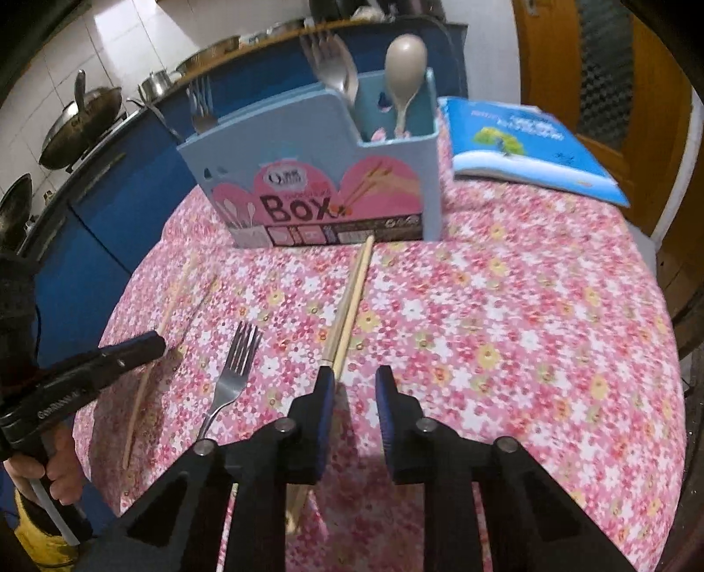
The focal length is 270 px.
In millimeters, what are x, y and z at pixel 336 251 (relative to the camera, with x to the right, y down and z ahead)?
(-12, -39, 192)

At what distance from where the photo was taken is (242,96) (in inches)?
18.06

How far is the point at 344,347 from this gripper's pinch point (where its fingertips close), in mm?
24

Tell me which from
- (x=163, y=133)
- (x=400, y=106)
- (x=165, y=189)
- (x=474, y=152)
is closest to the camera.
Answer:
(x=400, y=106)

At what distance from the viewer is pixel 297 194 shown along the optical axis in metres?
0.165

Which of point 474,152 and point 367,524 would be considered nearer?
point 367,524

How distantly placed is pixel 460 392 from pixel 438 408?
14 millimetres

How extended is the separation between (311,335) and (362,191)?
0.094 metres

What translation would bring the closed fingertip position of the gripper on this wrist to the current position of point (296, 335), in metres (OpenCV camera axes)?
(-0.035, -0.019, 0.033)

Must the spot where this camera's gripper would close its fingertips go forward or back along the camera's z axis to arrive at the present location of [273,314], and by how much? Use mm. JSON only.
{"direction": "forward", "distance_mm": 46}

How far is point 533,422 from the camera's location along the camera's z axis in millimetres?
101

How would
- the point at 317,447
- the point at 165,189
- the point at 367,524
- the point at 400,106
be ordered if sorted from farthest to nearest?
the point at 165,189, the point at 400,106, the point at 367,524, the point at 317,447

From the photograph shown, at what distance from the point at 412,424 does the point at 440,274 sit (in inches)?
3.98

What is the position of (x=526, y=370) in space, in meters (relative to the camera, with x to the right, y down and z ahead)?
(0.089, 0.033, 0.115)

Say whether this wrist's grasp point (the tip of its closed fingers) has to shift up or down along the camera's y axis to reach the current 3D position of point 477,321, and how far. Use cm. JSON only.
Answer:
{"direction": "up", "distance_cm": 2.8}

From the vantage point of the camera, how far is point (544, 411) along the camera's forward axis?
0.101 m

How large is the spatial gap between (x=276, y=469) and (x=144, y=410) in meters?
0.181

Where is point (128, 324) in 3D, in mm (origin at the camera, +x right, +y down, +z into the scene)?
(-250, 20, 224)

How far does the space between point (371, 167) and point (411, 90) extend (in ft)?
0.221

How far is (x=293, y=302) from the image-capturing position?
17.6cm

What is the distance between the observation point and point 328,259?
0.191m

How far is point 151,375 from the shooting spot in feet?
0.574

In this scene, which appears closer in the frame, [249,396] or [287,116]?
[287,116]

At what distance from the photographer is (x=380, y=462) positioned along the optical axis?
112 mm

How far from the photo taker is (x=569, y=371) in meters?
0.105

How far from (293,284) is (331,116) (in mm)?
113
